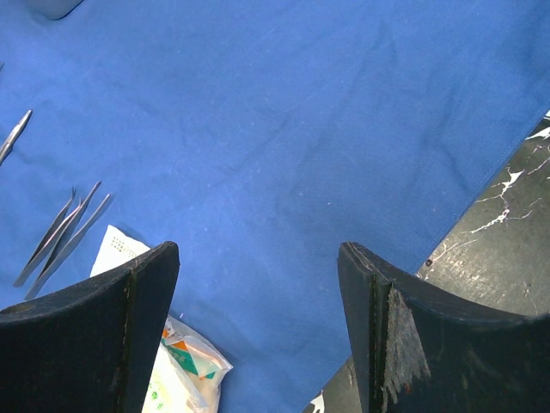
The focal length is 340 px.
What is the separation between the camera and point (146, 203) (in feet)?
0.976

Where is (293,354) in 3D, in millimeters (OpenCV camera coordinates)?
(13, 105, 244)

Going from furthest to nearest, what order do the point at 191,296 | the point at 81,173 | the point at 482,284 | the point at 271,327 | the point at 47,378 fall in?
1. the point at 81,173
2. the point at 191,296
3. the point at 271,327
4. the point at 482,284
5. the point at 47,378

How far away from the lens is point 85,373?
0.073m

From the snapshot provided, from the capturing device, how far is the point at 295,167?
259 mm

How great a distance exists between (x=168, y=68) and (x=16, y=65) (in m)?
0.201

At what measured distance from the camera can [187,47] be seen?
0.992 feet

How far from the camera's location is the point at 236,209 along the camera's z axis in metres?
0.270

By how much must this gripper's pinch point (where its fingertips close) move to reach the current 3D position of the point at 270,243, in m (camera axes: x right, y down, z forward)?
(0.004, 0.009, 0.109)

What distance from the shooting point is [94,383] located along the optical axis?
0.253 feet

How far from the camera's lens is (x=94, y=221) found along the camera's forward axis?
0.312 m

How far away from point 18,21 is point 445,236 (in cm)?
48.7

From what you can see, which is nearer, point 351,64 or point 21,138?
point 351,64

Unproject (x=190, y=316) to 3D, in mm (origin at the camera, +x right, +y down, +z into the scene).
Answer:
(-69, 86, 272)

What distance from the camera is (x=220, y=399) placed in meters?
0.257

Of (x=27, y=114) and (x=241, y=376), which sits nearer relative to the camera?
(x=241, y=376)

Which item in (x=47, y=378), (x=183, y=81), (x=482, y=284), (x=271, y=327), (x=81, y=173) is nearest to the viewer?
(x=47, y=378)

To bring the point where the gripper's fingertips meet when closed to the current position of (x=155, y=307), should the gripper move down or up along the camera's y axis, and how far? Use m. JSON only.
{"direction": "down", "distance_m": 0.018}

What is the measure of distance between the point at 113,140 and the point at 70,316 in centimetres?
28.5

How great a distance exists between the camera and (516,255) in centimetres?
21.6

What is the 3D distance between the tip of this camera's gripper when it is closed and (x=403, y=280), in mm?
70

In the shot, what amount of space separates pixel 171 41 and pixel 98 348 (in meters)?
0.302

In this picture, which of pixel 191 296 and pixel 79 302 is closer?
pixel 79 302

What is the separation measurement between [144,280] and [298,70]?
21.6cm

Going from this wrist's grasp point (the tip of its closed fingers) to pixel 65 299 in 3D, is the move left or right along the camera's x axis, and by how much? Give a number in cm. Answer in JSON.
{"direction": "left", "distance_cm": 4.2}

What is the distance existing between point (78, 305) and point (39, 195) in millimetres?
330

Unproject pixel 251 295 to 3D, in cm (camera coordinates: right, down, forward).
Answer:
(-1.9, 6.5, 25.8)
